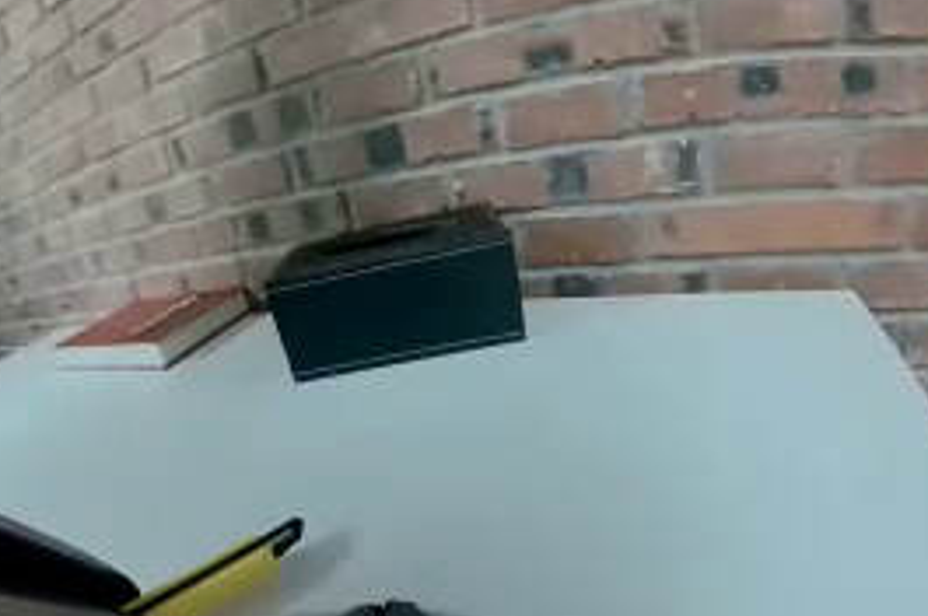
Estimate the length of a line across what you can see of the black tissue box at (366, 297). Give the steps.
Actual size: about 19.4 cm
Edge pixels: (275, 315), (516, 270)
Size in the image = sqrt((516 - 275)^2 + (315 - 270)^2) = 245 px
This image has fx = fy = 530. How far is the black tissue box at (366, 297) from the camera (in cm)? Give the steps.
Distance = focal length * actual size / size in the image = 530 * 19.4 / 245 = 42.0 cm
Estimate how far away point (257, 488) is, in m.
0.332
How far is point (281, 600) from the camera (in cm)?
24.3
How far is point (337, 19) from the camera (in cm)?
47.0
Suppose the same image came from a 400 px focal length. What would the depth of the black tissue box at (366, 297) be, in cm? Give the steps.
Distance = focal length * actual size / size in the image = 400 * 19.4 / 245 = 31.7 cm
